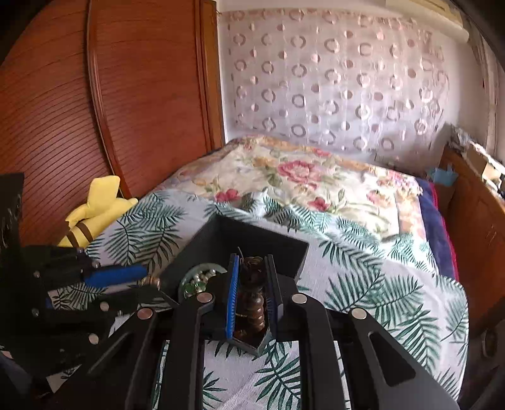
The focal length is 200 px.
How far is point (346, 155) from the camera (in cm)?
176.5
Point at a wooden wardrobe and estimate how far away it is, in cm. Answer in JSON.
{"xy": [107, 87], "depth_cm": 52.4}
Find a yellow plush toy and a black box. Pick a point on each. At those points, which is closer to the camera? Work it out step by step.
Yellow plush toy: pixel (88, 219), depth ≈ 47.9 cm
Black box: pixel (218, 239), depth ≈ 26.3 cm
Compare the depths: 26.3 < 47.9
Answer: black box
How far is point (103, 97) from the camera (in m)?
0.53
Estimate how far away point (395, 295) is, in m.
0.19
